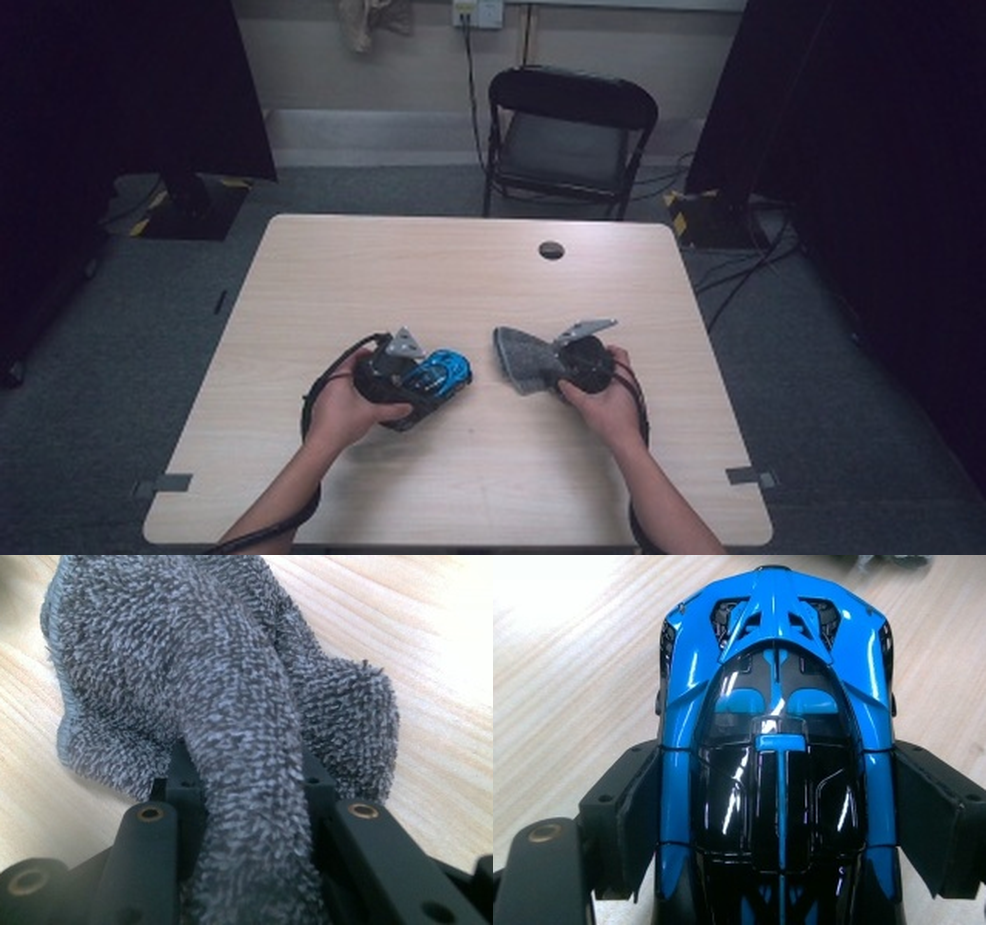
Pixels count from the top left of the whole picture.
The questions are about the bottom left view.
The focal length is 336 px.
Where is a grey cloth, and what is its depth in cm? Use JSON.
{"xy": [204, 671], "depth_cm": 8.5}
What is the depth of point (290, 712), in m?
0.08
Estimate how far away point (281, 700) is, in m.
0.08
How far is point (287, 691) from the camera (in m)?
0.09
